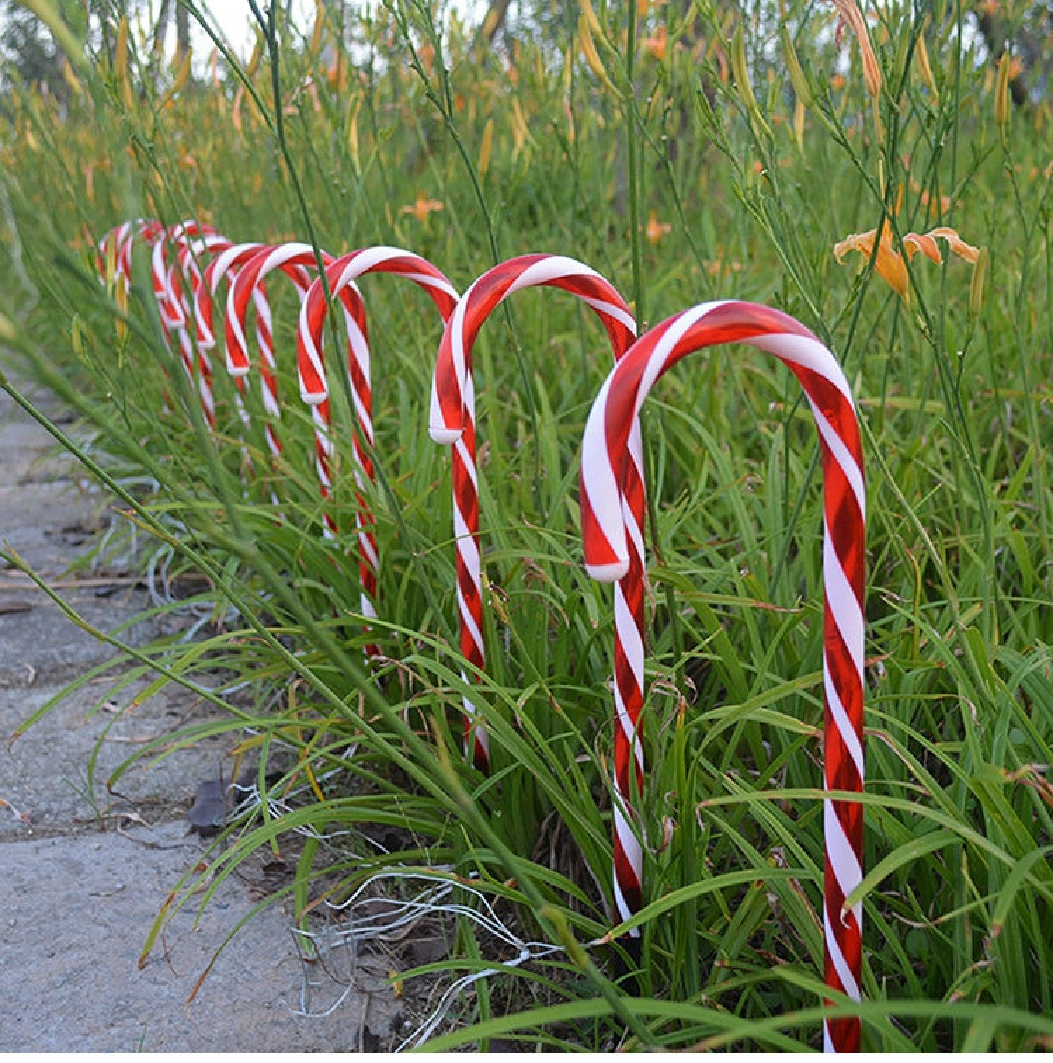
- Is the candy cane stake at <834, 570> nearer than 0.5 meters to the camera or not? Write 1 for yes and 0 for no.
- 0
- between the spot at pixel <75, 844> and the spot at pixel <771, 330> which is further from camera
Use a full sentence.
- Out of the spot at pixel <75, 844> and the spot at pixel <771, 330>, the one further from the camera is the spot at pixel <75, 844>.
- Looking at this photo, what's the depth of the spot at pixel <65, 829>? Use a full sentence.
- The spot at pixel <65, 829> lies at roughly 1.41 meters from the camera.
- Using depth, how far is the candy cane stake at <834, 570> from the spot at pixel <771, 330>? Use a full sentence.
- Measured point to point, the candy cane stake at <834, 570> and the spot at pixel <771, 330> are 0.14 meters apart.
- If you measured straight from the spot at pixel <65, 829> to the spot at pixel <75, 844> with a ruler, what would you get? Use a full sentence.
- The spot at pixel <65, 829> and the spot at pixel <75, 844> sit about 0.03 meters from each other.
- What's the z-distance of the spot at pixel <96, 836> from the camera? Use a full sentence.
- Looking through the camera, the spot at pixel <96, 836> is about 1.39 meters away.
